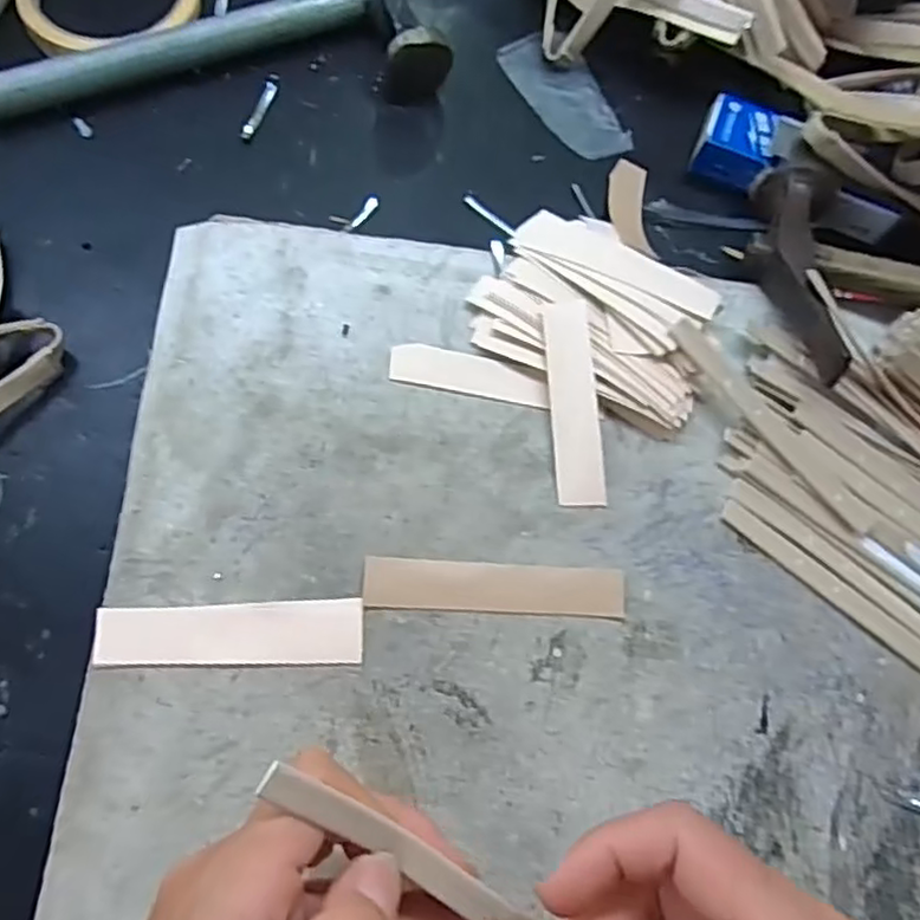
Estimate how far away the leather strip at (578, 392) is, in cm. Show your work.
Opposite edges: (565, 300), (583, 507)
Physical span ~ 8.4 cm
Apparent span = sqrt((583 - 565)**2 + (507 - 300)**2) = 208 px
Focal length ~ 770 px
Depth = focal length * physical span / apparent span = 770 * 8.4 / 208 = 31.1 cm
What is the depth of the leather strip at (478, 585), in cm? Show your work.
Opposite edges: (361, 582), (625, 596)
Physical span ~ 9.8 cm
Apparent span = sqrt((625 - 361)**2 + (596 - 582)**2) = 264 px
Depth = focal length * physical span / apparent span = 770 * 9.8 / 264 = 28.6 cm
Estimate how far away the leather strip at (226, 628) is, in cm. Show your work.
Opposite edges: (94, 635), (363, 632)
Physical span ~ 9.4 cm
Apparent span = sqrt((363 - 94)**2 + (635 - 632)**2) = 269 px
Depth = focal length * physical span / apparent span = 770 * 9.4 / 269 = 26.9 cm
